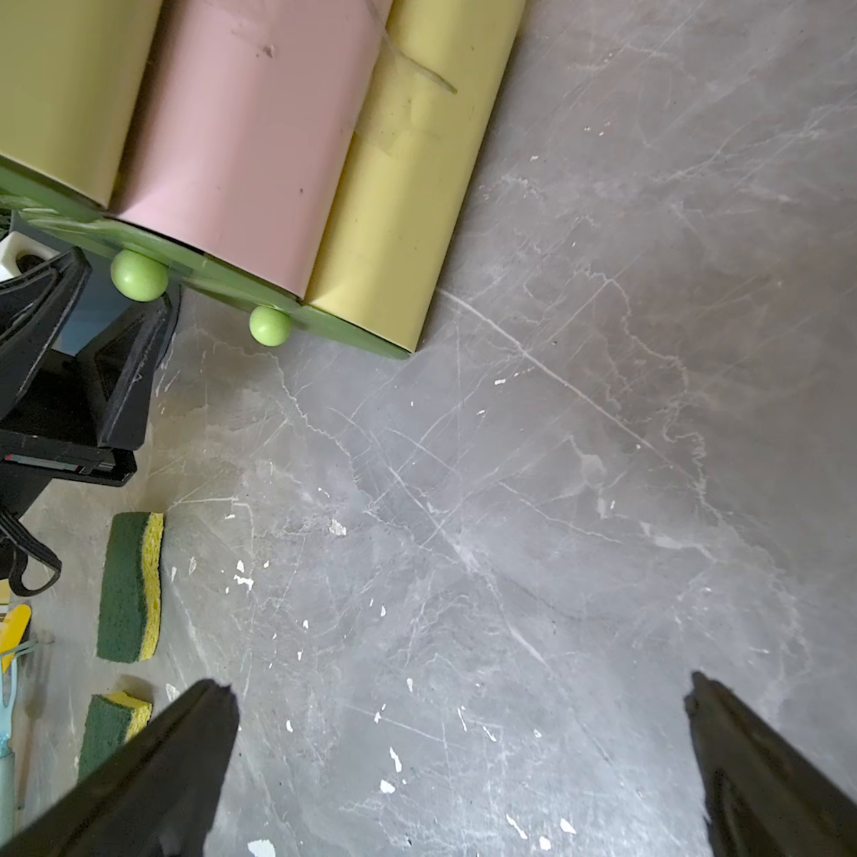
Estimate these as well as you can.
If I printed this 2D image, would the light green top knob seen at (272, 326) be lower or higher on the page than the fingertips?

In the 2D image, the light green top knob seen at (272, 326) appears higher than the fingertips.

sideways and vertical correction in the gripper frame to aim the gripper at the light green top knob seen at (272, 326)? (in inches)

The alignment correction needed for the light green top knob seen at (272, 326) in gripper coordinates is 3.5 inches to the left and 1.0 inches up.

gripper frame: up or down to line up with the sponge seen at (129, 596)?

To aim directly at the sponge seen at (129, 596), the end effector must shift, in its own frame, down.

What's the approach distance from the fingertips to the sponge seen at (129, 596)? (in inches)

The sponge seen at (129, 596) lies ahead of the gripper tips, along the gripper axis, by 8.9 inches.

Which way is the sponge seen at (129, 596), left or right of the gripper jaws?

In the photo, the sponge seen at (129, 596) is found to the left of the gripper.

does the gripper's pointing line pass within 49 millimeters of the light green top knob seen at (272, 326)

no

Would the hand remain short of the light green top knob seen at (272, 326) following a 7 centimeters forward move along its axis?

yes

